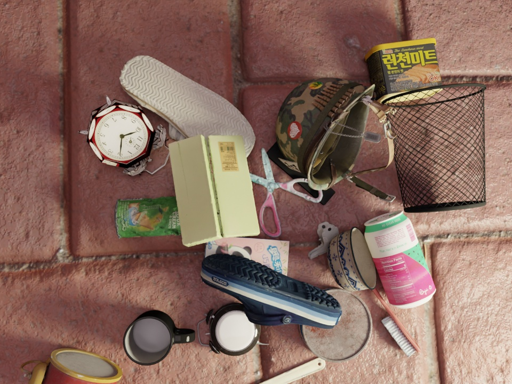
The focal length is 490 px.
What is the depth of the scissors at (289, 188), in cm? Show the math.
Edge pixels: (261, 151), (323, 195)
Actual span parallel to the image plane ≈ 14.3 cm
Apparent span = √((323 − 261)² + (195 − 151)²) = 76 px
Depth = focal length × actual span ÷ apparent span = 490 × 14.3 ÷ 76 = 92.2 cm
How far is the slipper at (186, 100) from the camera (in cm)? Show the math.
Edge pixels: (120, 74), (252, 149)
Actual span parallel to the image plane ≈ 28.1 cm
Apparent span = √((252 − 120)² + (149 − 74)²) = 152 px
Depth = focal length × actual span ÷ apparent span = 490 × 28.1 ÷ 152 = 90.6 cm
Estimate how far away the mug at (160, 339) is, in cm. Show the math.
Edge pixels: (136, 363), (192, 329)
Actual span parallel to the image plane ≈ 11.2 cm
Apparent span = √((192 − 136)² + (363 − 329)²) = 66 px
Depth = focal length × actual span ÷ apparent span = 490 × 11.2 ÷ 66 = 83.2 cm
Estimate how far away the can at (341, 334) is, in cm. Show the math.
Edge pixels: (359, 297), (316, 356)
Actual span parallel to the image plane ≈ 13.4 cm
Apparent span = √((359 − 316)² + (356 − 297)²) = 73 px
Depth = focal length × actual span ÷ apparent span = 490 × 13.4 ÷ 73 = 89.9 cm
